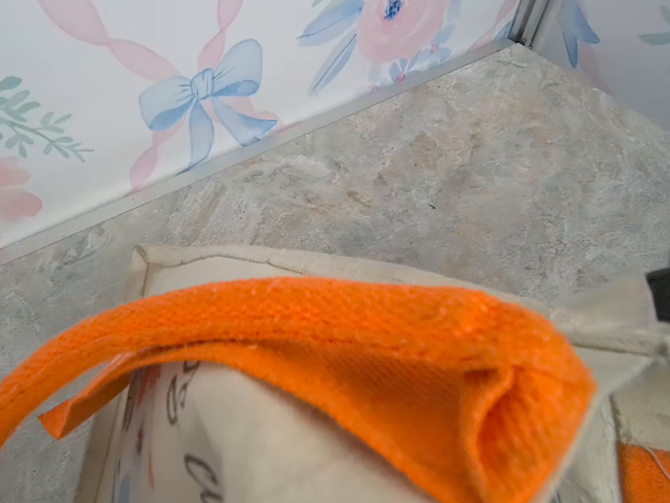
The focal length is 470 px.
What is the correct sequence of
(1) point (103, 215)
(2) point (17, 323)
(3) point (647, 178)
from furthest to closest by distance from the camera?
(3) point (647, 178), (1) point (103, 215), (2) point (17, 323)

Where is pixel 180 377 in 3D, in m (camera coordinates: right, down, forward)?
(-0.031, 0.023, 0.089)

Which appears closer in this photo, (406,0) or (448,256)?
(448,256)

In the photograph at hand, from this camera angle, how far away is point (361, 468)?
0.074m

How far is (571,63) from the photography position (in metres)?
0.723

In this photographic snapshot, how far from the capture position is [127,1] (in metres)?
0.369

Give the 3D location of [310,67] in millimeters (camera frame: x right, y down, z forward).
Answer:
(-31, -197, 540)

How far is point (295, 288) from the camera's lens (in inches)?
3.42

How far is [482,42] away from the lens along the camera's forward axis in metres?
0.707

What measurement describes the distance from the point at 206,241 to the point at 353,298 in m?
0.383

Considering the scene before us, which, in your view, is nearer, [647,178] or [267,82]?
[267,82]

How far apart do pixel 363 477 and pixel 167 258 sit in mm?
382

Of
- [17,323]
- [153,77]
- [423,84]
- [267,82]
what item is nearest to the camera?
[17,323]

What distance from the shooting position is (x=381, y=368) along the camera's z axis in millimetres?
81

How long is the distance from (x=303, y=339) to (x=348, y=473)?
21 mm

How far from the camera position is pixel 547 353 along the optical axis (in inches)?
3.06

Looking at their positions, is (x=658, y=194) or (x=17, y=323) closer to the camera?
(x=17, y=323)

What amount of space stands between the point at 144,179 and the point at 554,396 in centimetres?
48.7

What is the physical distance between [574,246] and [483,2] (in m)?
0.346

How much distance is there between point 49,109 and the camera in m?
0.380

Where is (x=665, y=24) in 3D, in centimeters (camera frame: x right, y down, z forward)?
(38.2, -25.3, 62.3)

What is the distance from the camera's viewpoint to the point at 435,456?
0.074 m

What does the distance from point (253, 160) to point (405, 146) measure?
0.566 ft
